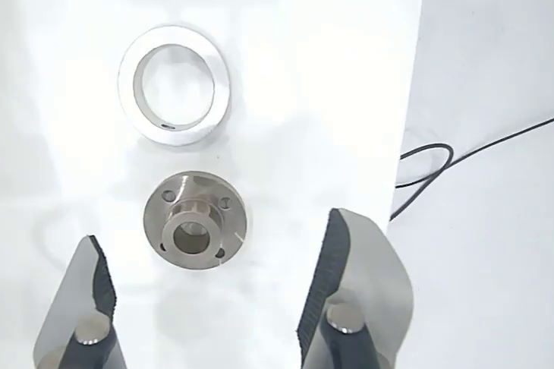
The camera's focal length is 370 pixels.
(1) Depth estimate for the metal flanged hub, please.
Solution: 190 mm
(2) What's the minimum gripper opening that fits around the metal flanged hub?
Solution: 56 mm
